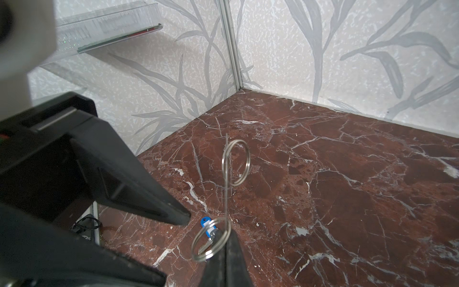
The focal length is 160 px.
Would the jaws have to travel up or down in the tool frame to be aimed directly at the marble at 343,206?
Down
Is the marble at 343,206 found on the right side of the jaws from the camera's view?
Yes
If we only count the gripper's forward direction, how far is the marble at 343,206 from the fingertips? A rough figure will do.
Approximately 0.15 metres
